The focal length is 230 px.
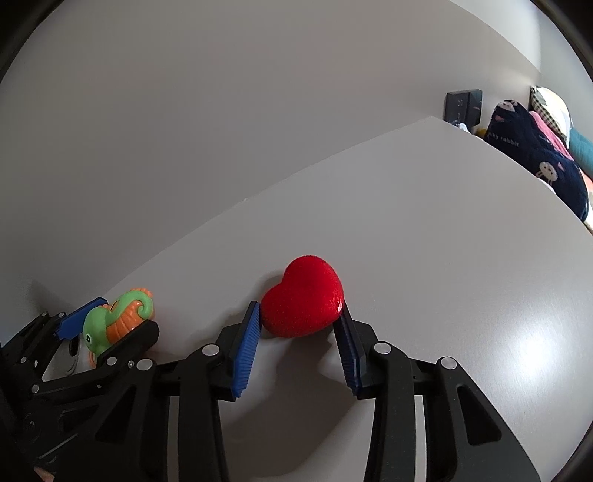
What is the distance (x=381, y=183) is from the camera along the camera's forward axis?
0.191 metres

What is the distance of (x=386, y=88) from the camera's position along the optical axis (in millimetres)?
199

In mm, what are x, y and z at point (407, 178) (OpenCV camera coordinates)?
(104, -66, 189)

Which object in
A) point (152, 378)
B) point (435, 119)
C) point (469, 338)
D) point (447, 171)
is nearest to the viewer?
point (152, 378)

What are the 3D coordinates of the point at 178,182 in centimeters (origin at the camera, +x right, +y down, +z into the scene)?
(-9.9, -5.5, 16.5)

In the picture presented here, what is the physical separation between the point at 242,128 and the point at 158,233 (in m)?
0.121

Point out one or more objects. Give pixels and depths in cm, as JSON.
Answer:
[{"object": "red heart", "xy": [304, 300], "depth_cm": 10.7}, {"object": "black wall socket", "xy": [463, 106], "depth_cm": 27.0}]

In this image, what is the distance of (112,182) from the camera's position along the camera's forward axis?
0.128 m

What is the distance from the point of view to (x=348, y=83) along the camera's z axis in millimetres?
177

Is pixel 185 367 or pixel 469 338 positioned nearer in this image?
pixel 185 367

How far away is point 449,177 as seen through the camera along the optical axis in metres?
0.180

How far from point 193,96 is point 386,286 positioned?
0.614 feet

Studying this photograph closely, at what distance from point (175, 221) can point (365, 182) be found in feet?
0.581

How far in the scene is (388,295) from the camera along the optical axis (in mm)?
131

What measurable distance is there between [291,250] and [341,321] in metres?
0.080

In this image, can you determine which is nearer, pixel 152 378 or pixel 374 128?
pixel 152 378

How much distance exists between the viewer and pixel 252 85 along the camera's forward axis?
141 mm

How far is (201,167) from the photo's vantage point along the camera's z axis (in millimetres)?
168
